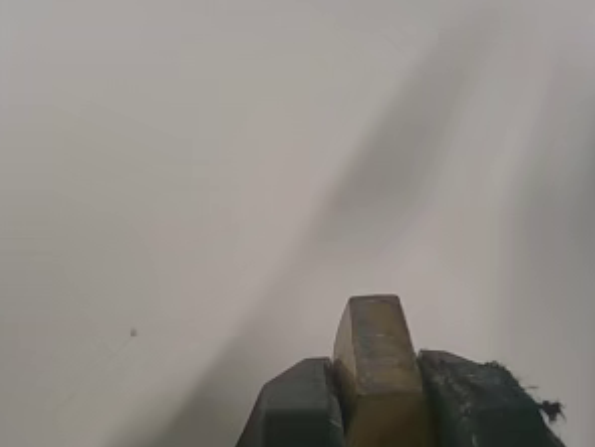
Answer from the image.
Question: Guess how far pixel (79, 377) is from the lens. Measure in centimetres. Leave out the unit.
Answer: 11.4

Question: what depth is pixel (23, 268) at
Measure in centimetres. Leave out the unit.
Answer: 11.9

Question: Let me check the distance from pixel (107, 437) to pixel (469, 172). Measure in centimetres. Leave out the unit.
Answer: 13.1

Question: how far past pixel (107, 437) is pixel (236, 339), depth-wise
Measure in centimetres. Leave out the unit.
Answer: 2.5

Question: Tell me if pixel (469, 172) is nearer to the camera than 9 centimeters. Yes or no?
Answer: No

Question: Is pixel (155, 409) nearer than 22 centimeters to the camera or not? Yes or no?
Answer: Yes

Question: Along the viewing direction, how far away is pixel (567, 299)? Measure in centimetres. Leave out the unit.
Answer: 20.2

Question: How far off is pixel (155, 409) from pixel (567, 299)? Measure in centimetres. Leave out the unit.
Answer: 12.4

